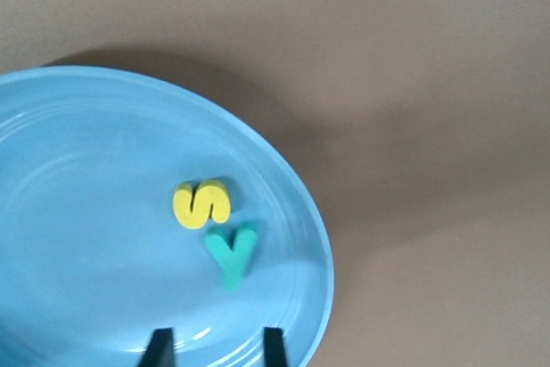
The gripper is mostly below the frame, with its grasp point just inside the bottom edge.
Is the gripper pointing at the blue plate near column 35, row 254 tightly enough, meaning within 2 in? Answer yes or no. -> no
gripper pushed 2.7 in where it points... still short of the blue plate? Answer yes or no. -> no
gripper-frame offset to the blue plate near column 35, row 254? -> left 3.6 in, then up 1.0 in, then forward 1.9 in
